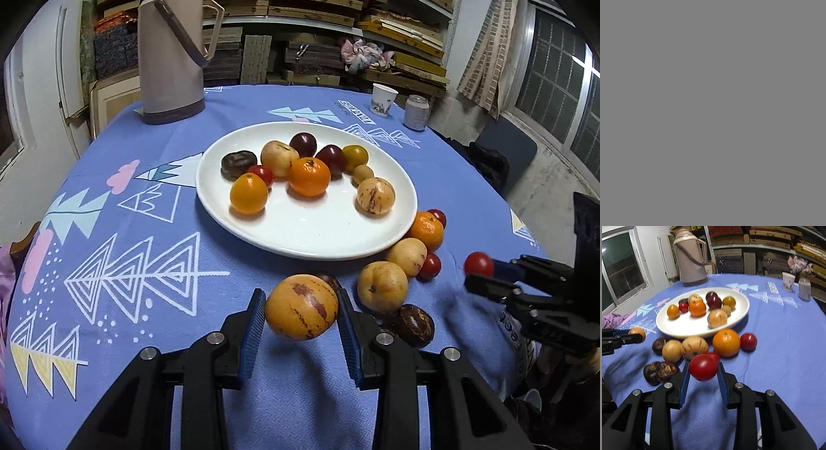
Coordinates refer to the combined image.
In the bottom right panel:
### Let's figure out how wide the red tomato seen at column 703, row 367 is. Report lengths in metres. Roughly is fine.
0.03 m

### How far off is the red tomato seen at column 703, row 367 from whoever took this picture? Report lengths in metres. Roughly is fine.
0.10 m

